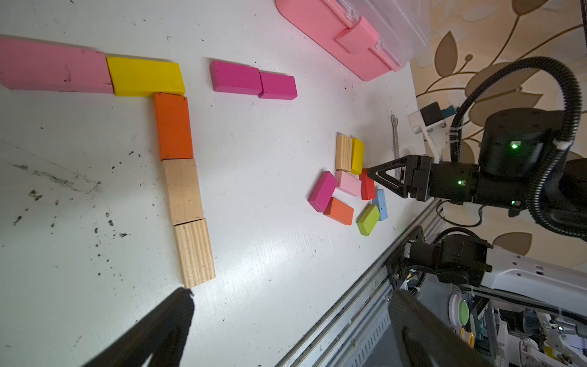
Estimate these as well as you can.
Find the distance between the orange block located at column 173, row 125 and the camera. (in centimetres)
20.2

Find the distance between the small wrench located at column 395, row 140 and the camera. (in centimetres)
50.9

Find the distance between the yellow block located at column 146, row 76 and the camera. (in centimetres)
19.1

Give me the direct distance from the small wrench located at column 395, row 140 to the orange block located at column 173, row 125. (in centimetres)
48.6

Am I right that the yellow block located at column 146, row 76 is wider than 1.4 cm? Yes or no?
Yes.

